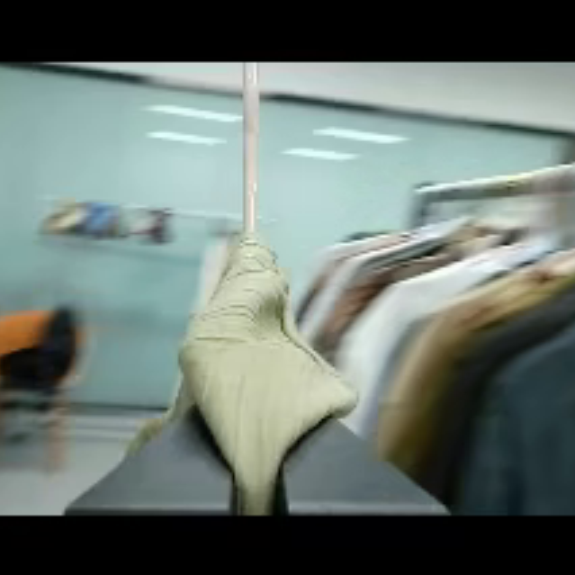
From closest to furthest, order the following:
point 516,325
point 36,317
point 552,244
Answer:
point 516,325 → point 552,244 → point 36,317

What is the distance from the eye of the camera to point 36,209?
2.935 meters

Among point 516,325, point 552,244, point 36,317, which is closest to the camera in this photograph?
point 516,325

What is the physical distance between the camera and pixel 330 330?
0.788 m

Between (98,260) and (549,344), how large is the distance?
2.749 metres

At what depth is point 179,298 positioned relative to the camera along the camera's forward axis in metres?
3.136

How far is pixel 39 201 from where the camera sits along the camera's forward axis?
293.6 centimetres

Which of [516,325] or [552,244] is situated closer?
[516,325]

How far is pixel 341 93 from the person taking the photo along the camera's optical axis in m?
3.282

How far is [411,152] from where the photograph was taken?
3.375 meters

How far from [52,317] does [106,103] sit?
106.5 centimetres

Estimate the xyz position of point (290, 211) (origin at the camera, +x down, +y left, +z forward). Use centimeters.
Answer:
(-39.0, -1.3, 323.3)

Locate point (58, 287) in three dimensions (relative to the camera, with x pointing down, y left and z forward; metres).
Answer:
(-0.001, 1.123, 2.980)

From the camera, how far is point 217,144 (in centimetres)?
312.9

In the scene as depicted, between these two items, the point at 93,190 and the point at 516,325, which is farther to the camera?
the point at 93,190

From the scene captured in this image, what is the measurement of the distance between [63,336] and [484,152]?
7.852ft

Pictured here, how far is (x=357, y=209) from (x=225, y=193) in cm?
70.7

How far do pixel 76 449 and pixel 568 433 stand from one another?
289.9 centimetres

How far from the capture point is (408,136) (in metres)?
3.368

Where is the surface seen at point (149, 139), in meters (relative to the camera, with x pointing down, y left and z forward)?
(-0.728, 0.675, 3.046)

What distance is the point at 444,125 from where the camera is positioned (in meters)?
3.410

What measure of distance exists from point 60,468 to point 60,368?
48.8 centimetres
